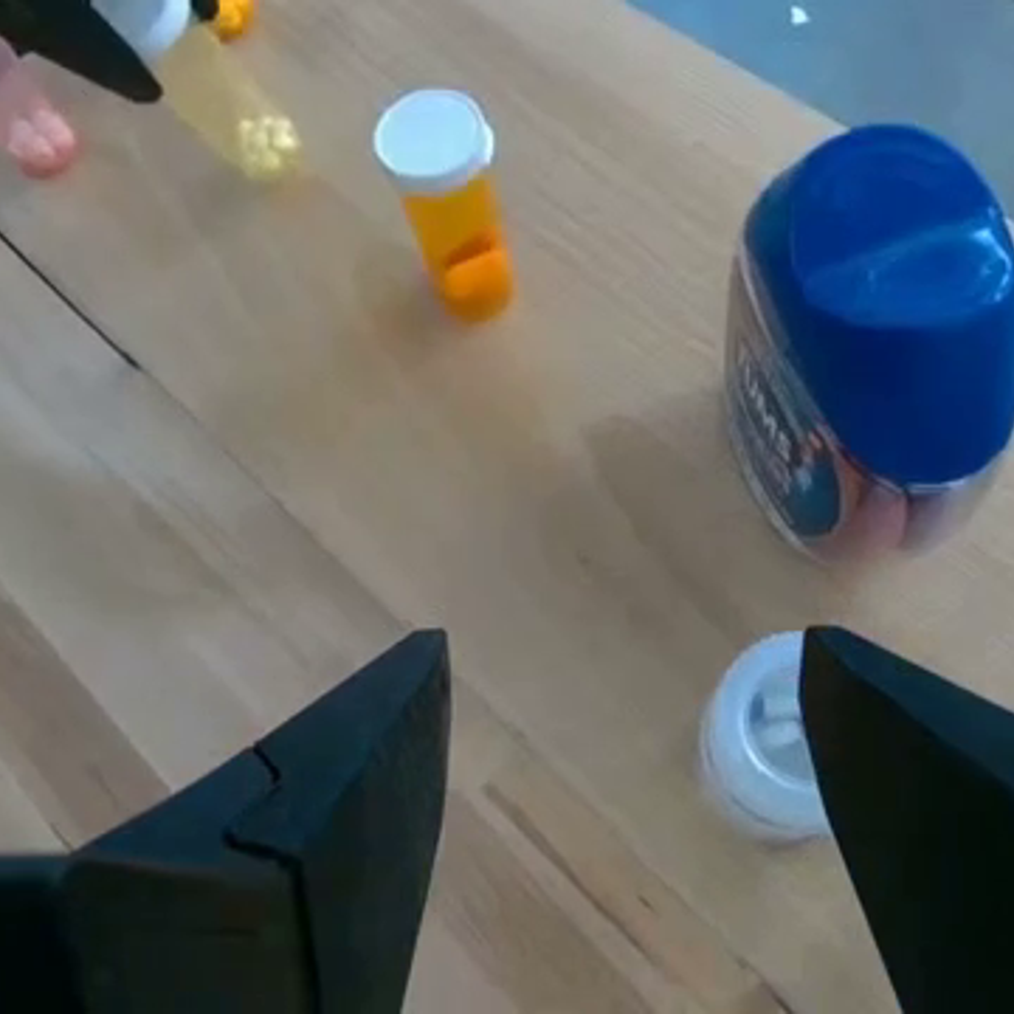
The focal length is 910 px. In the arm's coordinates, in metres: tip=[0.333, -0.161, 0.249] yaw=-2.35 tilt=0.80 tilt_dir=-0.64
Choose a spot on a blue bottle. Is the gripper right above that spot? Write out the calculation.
Blue bottle: pixel (891, 322)
Spot straight below the gripper: (668, 788)
Offset right in the image ≈ 0.041 m
Offset up in the image ≈ 0.059 m
Image right, in the arm's axes = (cos(yaw), sin(yaw)) = (cos(-2.35), sin(-2.35)) = (-0.703, -0.711)
Image up, in the arm's axes = (-sin(yaw), cos(yaw)) = (0.711, -0.703)
Move = offset right · image right + offset up · image up = 0.041 · (-0.703, -0.711) + 0.059 · (0.711, -0.703) = (0.013, -0.071) m
Goal = tip + move = (0.333, -0.161) + (0.013, -0.071) = (0.346, -0.232) m
Distance to move = √(0.013² + (-0.071)²) = 0.072 m
Lined up (within 0.02 m)? 0.072 ≥ 0.02, so no
